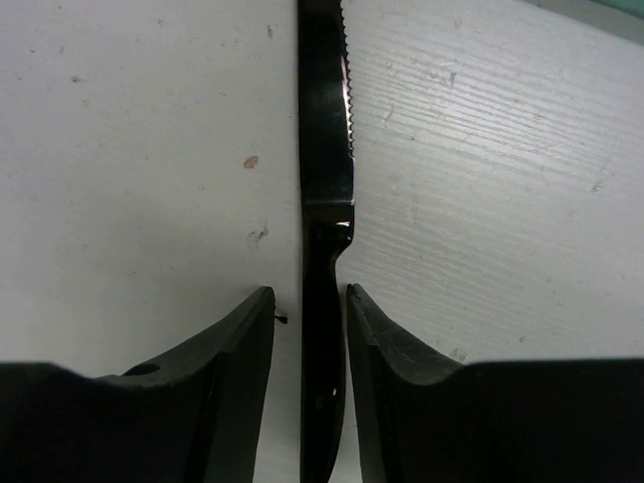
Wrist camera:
Give me the depth of the point at [393, 77]. Answer in meters. Number only.

0.14

Could you check if the knife at [327, 151] is closer to the camera than 0.078 metres? Yes or no?

no

Is the point at [427, 370] out past 0.03 metres from the camera? Yes or no?

yes

What depth would a depth sensor at the camera report for the tabletop at [131, 151]? Answer in meters. Number only.

0.15

Judging by depth only, is the point at [182, 180] nearer to the viewer than the point at [370, 327]? Yes or no?

no

Tell me how far into the scene the point at [586, 181] sits, measured from the camera. Answer in meters. Number only.

0.15

How far is the point at [393, 77] located from the tabletop at [131, 151]? Answer in meters. Number only.

0.10

